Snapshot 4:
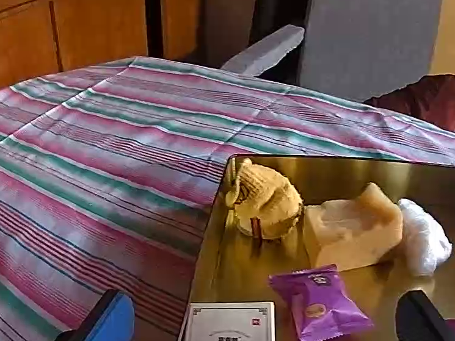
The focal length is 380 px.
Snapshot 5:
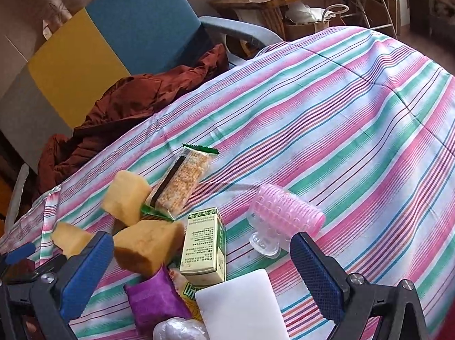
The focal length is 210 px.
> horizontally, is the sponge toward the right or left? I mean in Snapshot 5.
left
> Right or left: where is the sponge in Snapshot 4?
right
